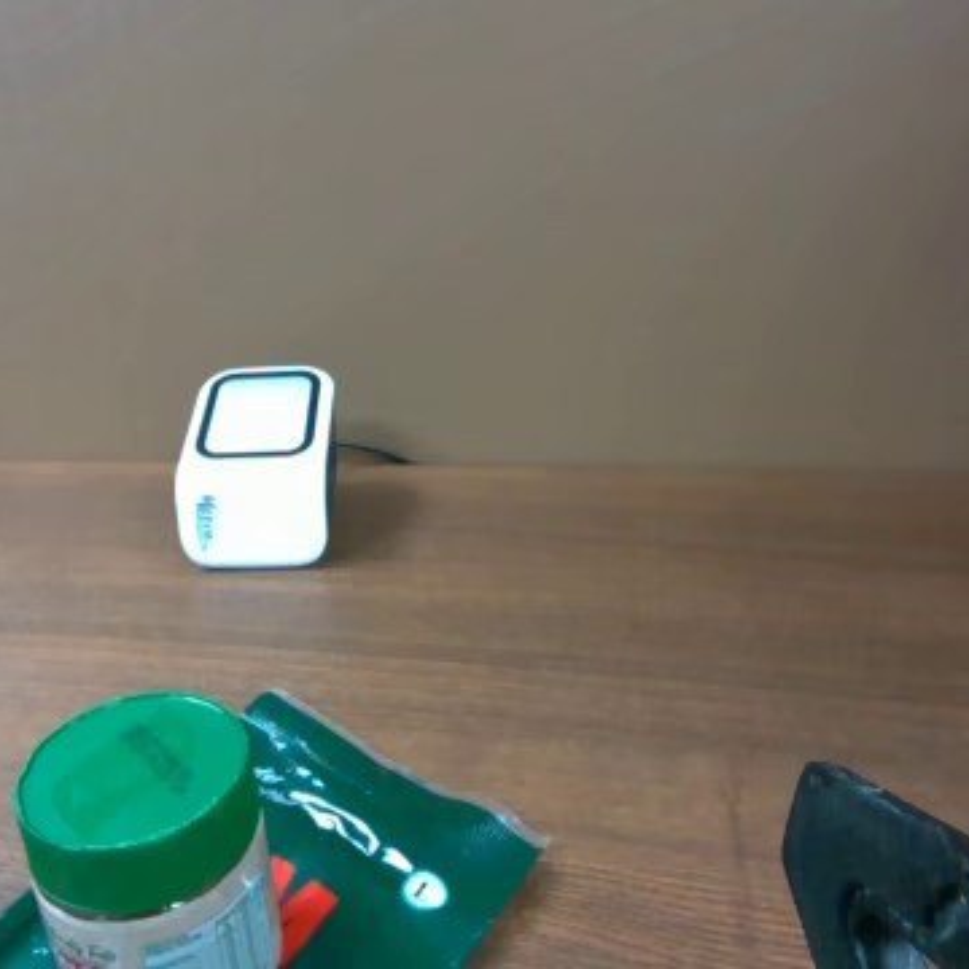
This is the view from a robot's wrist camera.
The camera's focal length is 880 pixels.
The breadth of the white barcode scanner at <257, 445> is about 0.091 metres.
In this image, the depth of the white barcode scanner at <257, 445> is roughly 0.524 metres.
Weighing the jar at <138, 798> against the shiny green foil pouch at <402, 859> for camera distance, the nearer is the jar.
